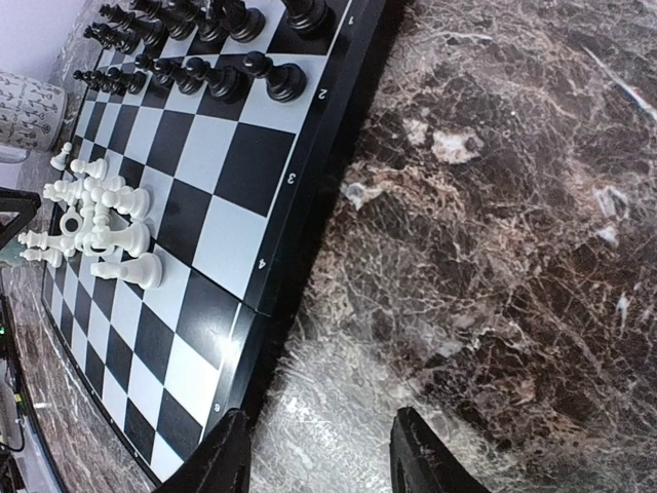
Given 0.21 m, is pixel [438, 374] nearer the camera than that?
yes
Which is nearer in depth, pixel [213, 150] or pixel [73, 207]?
pixel [213, 150]
How far into the scene is pixel [428, 119], counting from the camera?
0.111 m
Which sits closer to the camera, pixel [280, 461] or pixel [530, 72], in this frame?
pixel [530, 72]
Tell me the distance from the viewpoint to pixel [151, 324].
0.159 m
